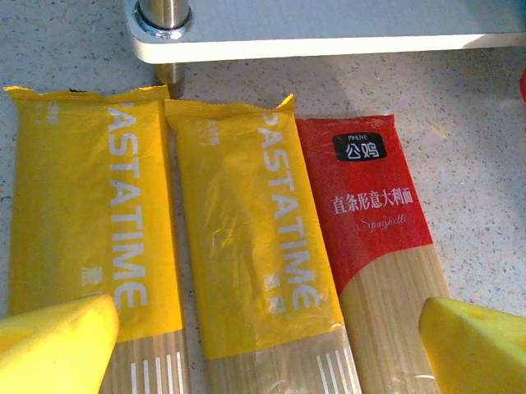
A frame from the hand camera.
Input: Shifting the gripper to the camera's right: is that moving closer to the yellow spaghetti pack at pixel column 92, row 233? Answer in JSON.
Output: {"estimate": "no"}
Input: Drag the yellow spaghetti pack horizontally toward the nearest side edge of the frame. Which of its sides is at the back, right or left? Answer in JSON.
Output: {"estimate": "right"}
